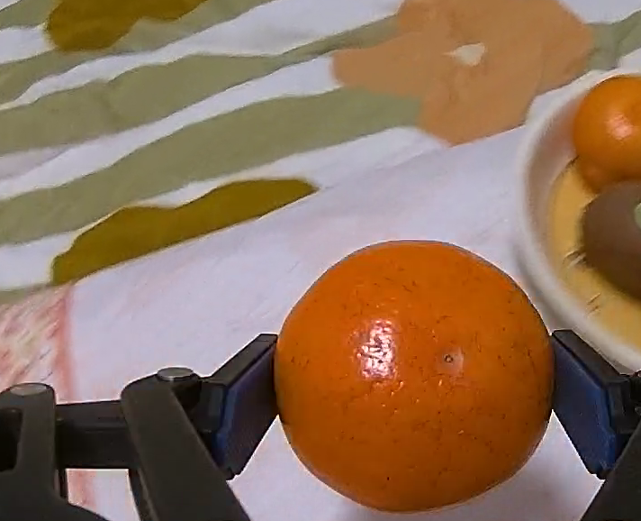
Prompt: What distance separates the spot at <453, 332> from the camera?
Response: about 12.3 centimetres

Prompt: Is the spot at <558, 115> at a shallower depth than the spot at <139, 12>? Write 1 for yes and 0 for no.
Response: 1

Prompt: please estimate depth for the spot at <109, 32>
Response: about 78.4 centimetres

Prompt: How far apart, point to point, are the spot at <139, 402> and the spot at <453, 332>?
Response: about 5.8 centimetres

Prompt: Tell me the distance from the camera to the spot at <139, 402>.
Response: about 10.1 centimetres

Prompt: Compare the depth of the spot at <256, 86> and the spot at <33, 413>. Which is farther?
Response: the spot at <256, 86>

Prompt: Find the real distance, not the image one, between the spot at <33, 413> and the spot at <109, 32>.
Response: about 78.7 centimetres

